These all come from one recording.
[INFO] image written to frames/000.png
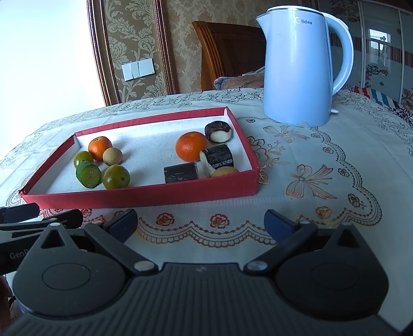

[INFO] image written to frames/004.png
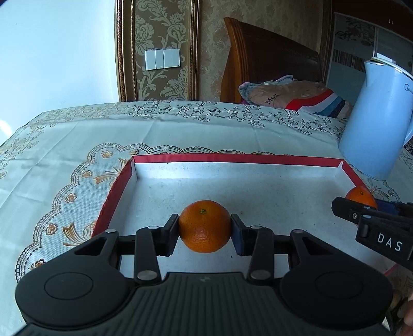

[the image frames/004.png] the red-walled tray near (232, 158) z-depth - 9.7 inches.
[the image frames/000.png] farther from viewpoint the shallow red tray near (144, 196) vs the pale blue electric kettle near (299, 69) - The pale blue electric kettle.
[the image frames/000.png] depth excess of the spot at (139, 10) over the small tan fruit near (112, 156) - 18.8 inches.
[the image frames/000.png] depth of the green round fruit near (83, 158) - 9.9 inches.
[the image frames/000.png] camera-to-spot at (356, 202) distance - 6.2 inches.
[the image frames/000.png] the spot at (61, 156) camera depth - 11.5 inches.
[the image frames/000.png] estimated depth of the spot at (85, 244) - 2.9 inches.
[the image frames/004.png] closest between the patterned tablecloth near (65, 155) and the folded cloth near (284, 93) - The patterned tablecloth.
